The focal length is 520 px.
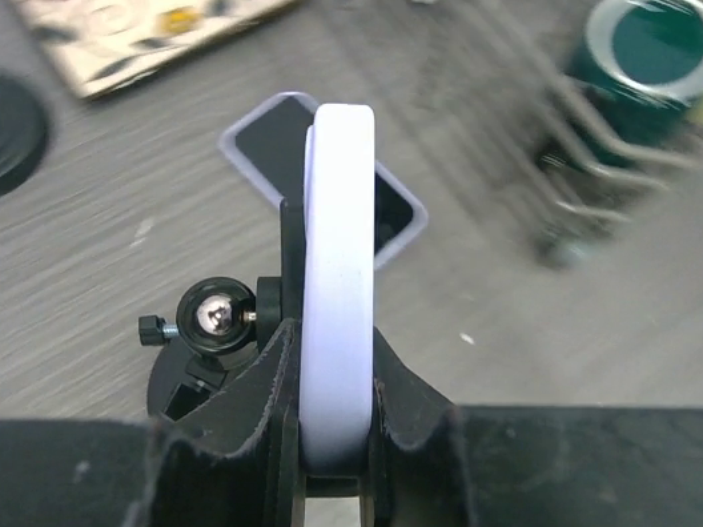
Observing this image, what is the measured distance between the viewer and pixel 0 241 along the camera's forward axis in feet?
1.18

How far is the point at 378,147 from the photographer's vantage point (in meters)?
0.41

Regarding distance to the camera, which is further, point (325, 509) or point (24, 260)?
point (24, 260)

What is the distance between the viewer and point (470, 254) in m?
0.38

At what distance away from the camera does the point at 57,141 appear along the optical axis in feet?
1.28

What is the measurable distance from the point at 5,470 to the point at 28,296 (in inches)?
14.66

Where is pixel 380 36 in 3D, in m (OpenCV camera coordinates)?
(0.024, -0.192, 0.444)

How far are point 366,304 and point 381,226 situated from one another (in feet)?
0.93

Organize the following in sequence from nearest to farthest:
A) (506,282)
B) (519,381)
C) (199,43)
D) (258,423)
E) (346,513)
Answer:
(258,423), (346,513), (519,381), (506,282), (199,43)

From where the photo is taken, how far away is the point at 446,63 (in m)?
0.44

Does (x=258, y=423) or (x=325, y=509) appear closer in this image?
(x=258, y=423)

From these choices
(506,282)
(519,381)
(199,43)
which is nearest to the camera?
(519,381)

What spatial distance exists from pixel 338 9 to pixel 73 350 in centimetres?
34.4

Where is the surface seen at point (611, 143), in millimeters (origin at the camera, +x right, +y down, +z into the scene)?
(115, -53, 232)

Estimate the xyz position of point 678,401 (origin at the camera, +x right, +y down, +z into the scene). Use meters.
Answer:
(0.219, 0.092, 0.348)

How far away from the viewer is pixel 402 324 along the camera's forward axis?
0.36 metres

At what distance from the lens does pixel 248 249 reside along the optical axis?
0.37m

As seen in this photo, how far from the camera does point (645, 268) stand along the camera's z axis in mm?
382

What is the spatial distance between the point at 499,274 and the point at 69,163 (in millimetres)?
326

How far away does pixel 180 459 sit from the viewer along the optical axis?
3.7cm

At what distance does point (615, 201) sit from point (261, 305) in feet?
0.94

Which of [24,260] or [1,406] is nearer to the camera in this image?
[1,406]

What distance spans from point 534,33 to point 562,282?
228mm
